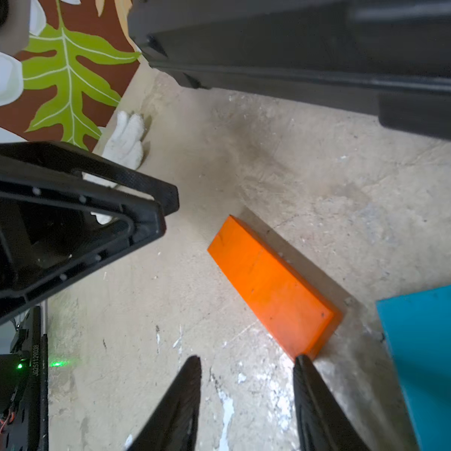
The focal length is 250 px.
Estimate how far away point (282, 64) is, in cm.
13.2
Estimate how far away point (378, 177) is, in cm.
13.0
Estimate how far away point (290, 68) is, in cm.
13.0
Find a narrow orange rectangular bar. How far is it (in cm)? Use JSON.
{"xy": [300, 318], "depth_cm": 11.7}
